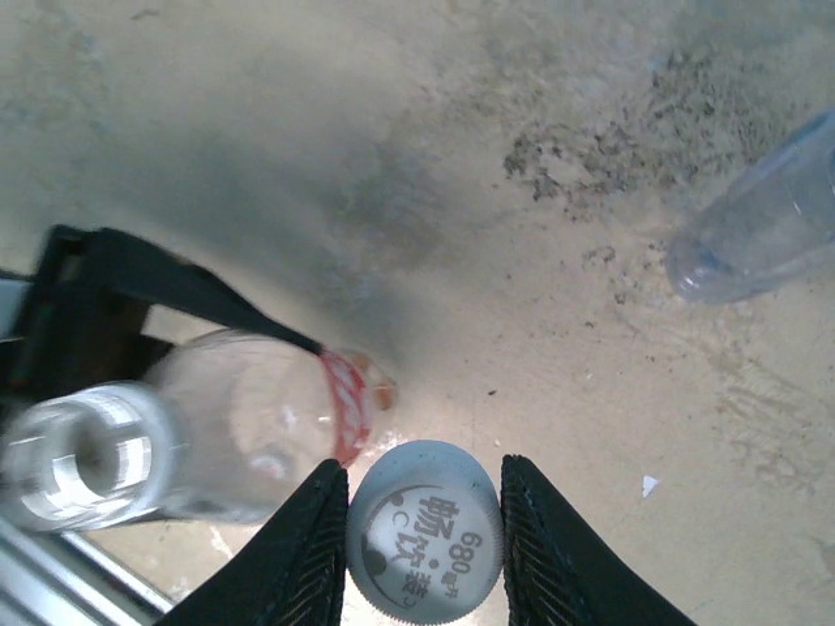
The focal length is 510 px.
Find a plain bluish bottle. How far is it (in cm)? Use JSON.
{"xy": [763, 209], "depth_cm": 20.6}
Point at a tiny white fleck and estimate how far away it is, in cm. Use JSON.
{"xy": [649, 485], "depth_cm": 32.3}
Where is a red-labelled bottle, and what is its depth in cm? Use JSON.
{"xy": [248, 431], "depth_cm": 16.3}
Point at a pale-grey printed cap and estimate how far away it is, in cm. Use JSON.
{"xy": [424, 537], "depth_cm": 8.9}
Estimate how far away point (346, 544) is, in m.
0.091
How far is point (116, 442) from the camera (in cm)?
10.7
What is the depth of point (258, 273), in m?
0.376
